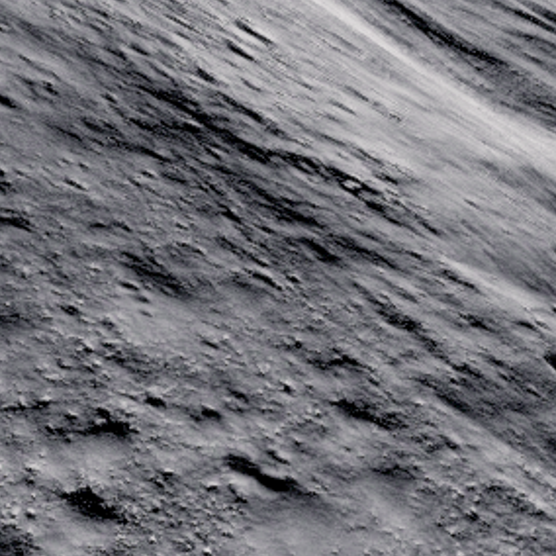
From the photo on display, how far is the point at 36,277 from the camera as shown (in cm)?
981

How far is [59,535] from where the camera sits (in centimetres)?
716

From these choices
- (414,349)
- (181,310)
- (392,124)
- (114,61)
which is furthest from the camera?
(392,124)

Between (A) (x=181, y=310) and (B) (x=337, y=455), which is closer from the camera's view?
(B) (x=337, y=455)

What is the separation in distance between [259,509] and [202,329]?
308cm

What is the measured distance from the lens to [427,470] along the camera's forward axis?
31.4ft

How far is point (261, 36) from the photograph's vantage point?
23260mm

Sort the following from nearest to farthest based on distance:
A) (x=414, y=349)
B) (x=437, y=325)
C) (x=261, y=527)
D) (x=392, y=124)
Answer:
(x=261, y=527), (x=414, y=349), (x=437, y=325), (x=392, y=124)

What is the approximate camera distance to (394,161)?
1894 centimetres

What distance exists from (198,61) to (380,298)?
9.85 metres

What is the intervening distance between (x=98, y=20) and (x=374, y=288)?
36.7 ft

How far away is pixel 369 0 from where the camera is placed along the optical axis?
64.0m

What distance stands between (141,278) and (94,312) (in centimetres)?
116

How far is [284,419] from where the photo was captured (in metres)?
9.40

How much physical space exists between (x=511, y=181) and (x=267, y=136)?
12077mm

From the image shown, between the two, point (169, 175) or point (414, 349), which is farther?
point (169, 175)

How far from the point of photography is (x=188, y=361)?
9.61 meters

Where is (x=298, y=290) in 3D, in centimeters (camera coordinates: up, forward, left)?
(-21, 1196, -44)

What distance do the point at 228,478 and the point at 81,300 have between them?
3493 millimetres

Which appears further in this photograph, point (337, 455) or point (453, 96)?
point (453, 96)

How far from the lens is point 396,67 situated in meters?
33.5

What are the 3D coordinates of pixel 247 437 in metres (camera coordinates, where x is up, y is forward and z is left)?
(-2.17, 8.94, 0.37)

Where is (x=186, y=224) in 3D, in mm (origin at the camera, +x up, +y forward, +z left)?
(1069, 12221, 1677)
